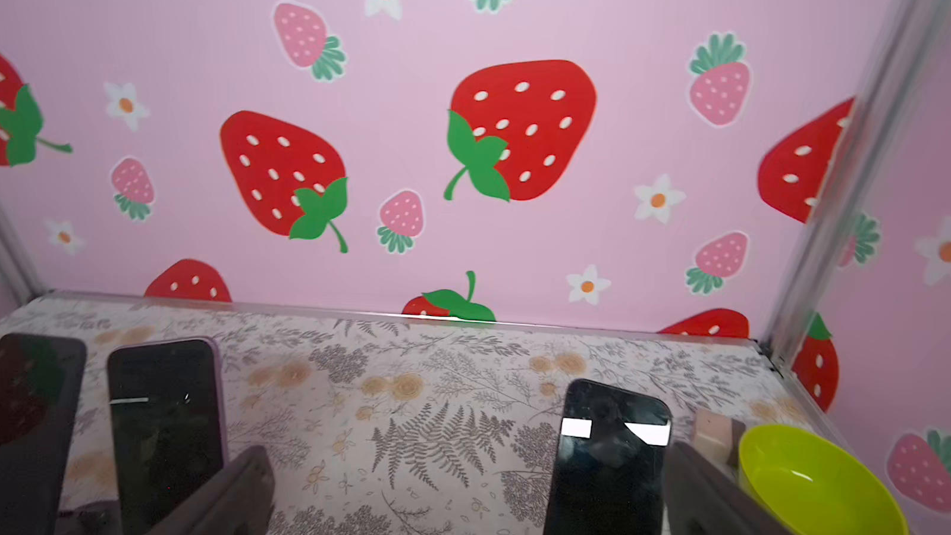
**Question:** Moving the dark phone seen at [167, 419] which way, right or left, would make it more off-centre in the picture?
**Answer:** left

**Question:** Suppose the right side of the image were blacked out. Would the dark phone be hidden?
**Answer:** no

